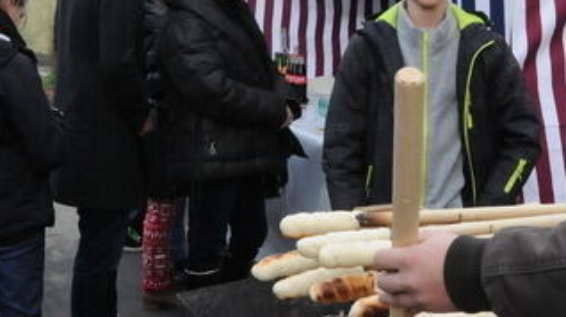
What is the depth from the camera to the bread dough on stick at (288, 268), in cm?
220.5
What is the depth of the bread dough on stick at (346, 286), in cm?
211.5
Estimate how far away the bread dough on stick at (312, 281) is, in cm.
213.7
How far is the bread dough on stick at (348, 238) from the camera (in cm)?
198.0
